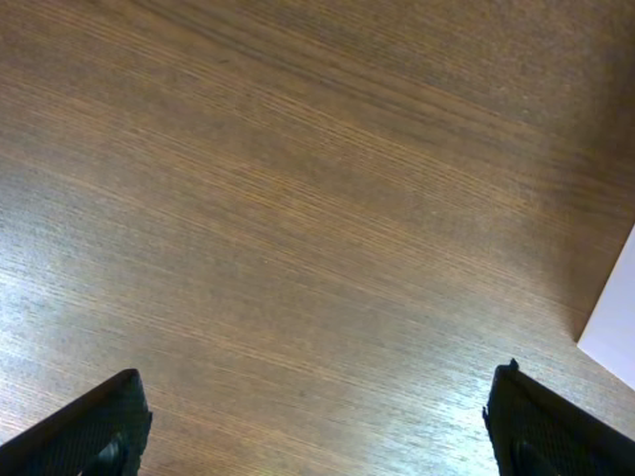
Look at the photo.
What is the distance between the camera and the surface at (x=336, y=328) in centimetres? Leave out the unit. 28.9
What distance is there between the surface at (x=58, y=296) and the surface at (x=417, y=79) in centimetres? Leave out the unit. 26.4
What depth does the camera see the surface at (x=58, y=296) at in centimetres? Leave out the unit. 27.8
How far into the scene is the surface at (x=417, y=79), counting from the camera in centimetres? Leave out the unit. 25.4
